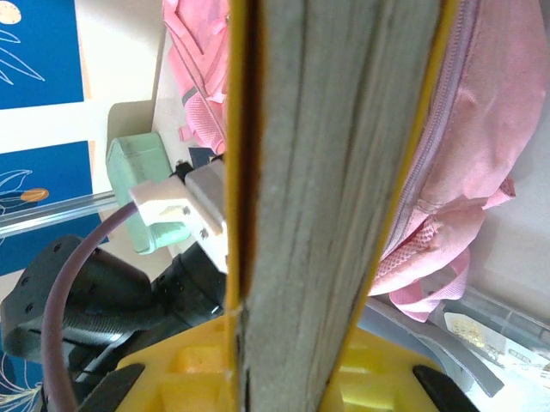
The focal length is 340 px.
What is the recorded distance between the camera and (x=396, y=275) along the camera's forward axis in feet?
0.738

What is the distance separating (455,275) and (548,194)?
0.272 feet

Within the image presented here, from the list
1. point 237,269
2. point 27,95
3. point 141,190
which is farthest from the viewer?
point 27,95

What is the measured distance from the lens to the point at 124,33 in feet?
1.915

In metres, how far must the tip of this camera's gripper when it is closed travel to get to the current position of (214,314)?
0.167

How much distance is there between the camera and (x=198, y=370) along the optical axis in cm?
7.3

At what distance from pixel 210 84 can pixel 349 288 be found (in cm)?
37.3

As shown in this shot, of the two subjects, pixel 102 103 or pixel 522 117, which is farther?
pixel 102 103

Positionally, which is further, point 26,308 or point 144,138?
point 144,138

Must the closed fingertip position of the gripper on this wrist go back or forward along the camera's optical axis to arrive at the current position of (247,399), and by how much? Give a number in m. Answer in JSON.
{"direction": "back", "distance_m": 0.038}

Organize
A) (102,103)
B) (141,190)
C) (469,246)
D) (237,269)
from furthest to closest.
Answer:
(102,103) > (469,246) > (141,190) > (237,269)

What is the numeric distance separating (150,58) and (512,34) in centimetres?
63.5

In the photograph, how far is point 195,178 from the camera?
0.620 feet

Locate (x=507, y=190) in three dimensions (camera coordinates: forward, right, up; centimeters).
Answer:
(20.5, 14.4, 0.9)

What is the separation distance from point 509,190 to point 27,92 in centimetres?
72.8

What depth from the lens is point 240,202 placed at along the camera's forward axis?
4.7cm

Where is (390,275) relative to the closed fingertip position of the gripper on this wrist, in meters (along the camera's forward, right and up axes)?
(0.133, 0.078, -0.013)

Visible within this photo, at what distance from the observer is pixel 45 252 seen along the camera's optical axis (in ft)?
0.691

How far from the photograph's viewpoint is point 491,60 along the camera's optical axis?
17.1 centimetres

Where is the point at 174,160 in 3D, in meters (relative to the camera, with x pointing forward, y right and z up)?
(0.708, -0.207, 0.095)

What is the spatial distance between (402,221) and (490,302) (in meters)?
0.109

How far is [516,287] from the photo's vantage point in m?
0.228

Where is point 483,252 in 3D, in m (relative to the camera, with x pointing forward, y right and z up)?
(0.240, 0.151, -0.034)

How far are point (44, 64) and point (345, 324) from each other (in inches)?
27.46

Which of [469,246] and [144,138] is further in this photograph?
[144,138]

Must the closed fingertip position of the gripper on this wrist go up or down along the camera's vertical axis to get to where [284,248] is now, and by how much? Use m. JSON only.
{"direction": "up", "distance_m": 0.028}

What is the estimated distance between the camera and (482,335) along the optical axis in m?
0.237
